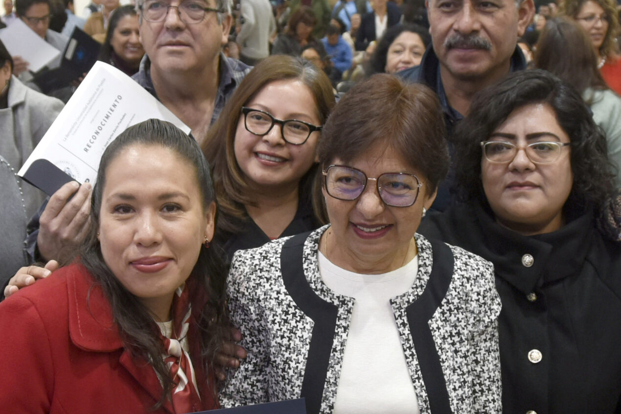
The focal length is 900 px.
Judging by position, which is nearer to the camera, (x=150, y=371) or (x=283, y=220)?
(x=150, y=371)

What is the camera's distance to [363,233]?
1681 mm

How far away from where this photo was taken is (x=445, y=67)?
265cm

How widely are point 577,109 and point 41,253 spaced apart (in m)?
1.27

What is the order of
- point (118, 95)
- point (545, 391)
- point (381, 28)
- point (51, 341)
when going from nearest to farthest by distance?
point (51, 341)
point (545, 391)
point (118, 95)
point (381, 28)

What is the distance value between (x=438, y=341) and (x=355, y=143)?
40 cm

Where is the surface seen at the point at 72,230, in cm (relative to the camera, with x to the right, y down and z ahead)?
(-52, 5, 204)

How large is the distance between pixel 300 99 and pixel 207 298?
0.57m

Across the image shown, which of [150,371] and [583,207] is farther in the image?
[583,207]

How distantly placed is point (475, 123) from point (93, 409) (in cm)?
100

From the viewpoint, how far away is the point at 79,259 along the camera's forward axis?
1659 mm

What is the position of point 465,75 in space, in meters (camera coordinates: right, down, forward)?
(0.45, -0.38, 2.58)

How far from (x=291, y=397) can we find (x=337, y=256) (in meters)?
0.29

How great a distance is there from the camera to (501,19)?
256 cm

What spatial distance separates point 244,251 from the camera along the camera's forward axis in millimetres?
1825

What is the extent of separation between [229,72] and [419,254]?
119cm

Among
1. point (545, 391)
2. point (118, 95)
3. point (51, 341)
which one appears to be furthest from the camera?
point (118, 95)

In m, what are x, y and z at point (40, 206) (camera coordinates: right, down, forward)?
(-0.78, 0.00, 2.71)

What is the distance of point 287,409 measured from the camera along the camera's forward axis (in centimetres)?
150

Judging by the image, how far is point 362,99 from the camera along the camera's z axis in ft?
5.56

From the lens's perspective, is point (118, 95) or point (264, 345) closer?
point (264, 345)

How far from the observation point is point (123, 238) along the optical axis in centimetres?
160

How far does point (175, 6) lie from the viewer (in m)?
2.54
